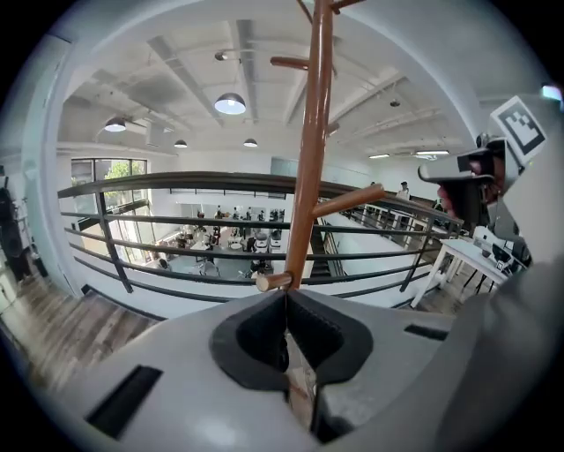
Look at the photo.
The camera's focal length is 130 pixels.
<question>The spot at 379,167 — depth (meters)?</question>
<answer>5.771 m or so.</answer>
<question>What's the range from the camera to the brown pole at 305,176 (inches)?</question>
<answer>It's roughly 6.2 in from the lens.</answer>
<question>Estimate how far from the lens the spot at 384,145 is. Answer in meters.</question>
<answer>It's 4.473 m away.</answer>
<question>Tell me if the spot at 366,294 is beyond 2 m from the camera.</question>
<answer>Nope.</answer>
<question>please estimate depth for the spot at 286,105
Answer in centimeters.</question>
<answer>Depth: 361.0 cm.</answer>
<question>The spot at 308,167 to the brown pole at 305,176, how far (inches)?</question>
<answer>About 0.5 in, straight-line.</answer>
